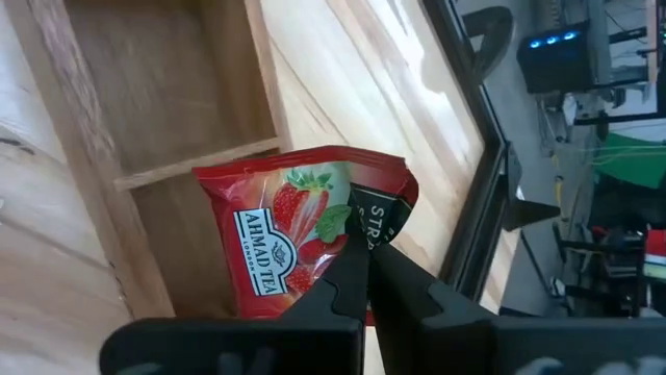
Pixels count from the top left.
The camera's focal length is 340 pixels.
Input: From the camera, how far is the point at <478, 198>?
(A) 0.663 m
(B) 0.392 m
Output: (B)
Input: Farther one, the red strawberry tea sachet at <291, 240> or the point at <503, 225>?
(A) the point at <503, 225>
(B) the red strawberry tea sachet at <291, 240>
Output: (A)
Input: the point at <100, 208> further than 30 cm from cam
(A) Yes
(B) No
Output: (B)
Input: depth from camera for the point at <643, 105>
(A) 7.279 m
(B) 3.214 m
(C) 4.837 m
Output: (B)
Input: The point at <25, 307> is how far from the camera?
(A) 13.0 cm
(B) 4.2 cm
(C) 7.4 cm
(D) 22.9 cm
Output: (A)
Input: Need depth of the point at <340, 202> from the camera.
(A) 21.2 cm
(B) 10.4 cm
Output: (B)
